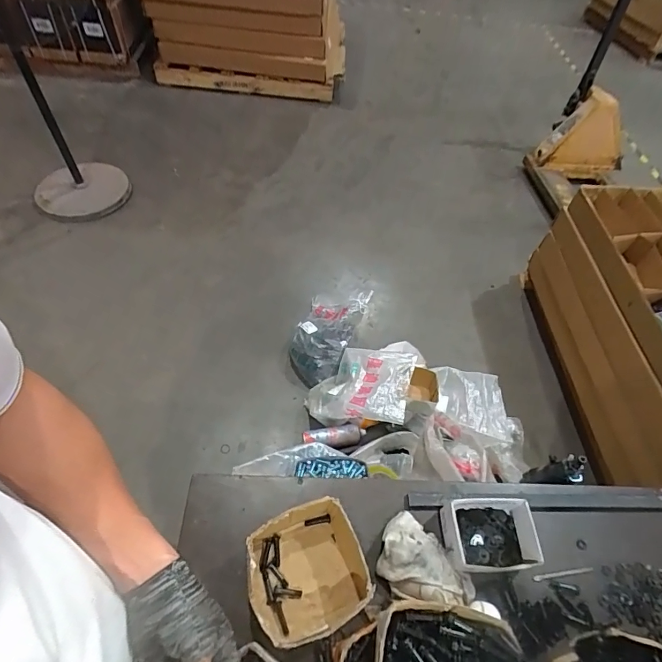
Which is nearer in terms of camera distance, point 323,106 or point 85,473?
point 85,473

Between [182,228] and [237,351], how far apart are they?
0.704 metres

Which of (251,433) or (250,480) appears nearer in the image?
(250,480)

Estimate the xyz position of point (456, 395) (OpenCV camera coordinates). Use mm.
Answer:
(433, 222, 1444)

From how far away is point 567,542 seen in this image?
65.0 cm

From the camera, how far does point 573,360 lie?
162.9cm

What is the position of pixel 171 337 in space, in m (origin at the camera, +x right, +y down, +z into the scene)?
(-0.629, 0.026, 1.642)

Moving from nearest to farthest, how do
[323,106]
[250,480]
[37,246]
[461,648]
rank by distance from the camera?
[461,648] → [250,480] → [37,246] → [323,106]

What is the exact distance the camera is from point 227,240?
1.936 m

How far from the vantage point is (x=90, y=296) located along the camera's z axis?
1.564 metres

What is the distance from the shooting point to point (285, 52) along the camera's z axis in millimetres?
2020

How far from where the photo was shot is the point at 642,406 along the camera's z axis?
1.331 meters

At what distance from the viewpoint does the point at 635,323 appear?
1.247 m

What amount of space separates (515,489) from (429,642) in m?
0.341

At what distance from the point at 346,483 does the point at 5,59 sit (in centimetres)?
256.0

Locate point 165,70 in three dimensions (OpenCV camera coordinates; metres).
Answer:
(-0.827, -1.300, 2.082)

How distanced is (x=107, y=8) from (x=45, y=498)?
7.736 feet

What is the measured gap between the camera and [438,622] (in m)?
0.452

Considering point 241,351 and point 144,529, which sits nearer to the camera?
point 144,529

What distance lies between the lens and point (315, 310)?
1.570 metres

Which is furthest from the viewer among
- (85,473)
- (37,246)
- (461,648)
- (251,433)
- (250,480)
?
(37,246)

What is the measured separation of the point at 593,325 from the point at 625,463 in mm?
500

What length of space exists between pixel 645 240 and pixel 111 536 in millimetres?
1665
